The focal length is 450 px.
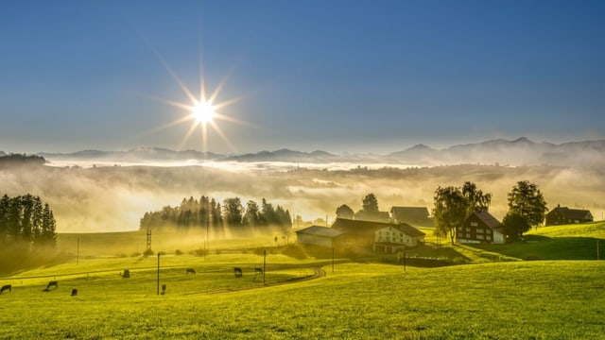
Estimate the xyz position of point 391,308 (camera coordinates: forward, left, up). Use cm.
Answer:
(3384, -665, -1030)

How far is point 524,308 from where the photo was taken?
3234 centimetres

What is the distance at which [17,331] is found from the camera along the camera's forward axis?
31047 mm

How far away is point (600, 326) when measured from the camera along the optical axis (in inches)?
1057

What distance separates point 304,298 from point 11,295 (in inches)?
1790

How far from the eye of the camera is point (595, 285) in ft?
129

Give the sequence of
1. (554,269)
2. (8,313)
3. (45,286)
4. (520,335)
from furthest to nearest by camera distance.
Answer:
(45,286)
(554,269)
(8,313)
(520,335)

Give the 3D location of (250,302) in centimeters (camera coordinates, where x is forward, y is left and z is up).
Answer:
(4091, 463, -1194)

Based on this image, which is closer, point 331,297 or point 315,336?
point 315,336

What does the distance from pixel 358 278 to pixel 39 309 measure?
3533cm

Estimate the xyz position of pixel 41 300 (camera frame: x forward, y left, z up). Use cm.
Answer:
(5409, 3108, -1557)

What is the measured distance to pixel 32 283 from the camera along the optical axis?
76438 millimetres

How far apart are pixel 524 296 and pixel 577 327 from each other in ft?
33.5

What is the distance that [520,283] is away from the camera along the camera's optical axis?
4206cm

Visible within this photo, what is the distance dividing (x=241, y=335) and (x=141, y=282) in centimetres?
5151

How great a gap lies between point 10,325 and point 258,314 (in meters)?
18.5

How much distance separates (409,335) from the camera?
25906mm

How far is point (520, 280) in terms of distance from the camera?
43906 mm

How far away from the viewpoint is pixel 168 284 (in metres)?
71.6

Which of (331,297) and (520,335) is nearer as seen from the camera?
(520,335)

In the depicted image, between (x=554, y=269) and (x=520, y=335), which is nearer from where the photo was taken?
(x=520, y=335)

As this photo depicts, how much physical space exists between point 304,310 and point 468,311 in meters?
11.8

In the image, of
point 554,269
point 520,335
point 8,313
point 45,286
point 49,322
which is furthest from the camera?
point 45,286
